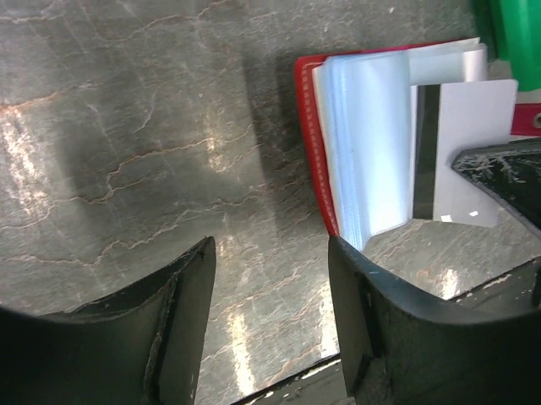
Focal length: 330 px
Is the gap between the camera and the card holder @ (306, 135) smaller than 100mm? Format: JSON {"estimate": false}
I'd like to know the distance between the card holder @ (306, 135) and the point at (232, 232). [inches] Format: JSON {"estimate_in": 2.4}
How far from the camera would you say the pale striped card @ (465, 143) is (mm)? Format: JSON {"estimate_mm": 188}
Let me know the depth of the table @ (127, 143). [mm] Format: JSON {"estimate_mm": 137}
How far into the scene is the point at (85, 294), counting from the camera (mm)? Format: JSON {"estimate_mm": 145}
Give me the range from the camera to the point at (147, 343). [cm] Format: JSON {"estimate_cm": 7.0}
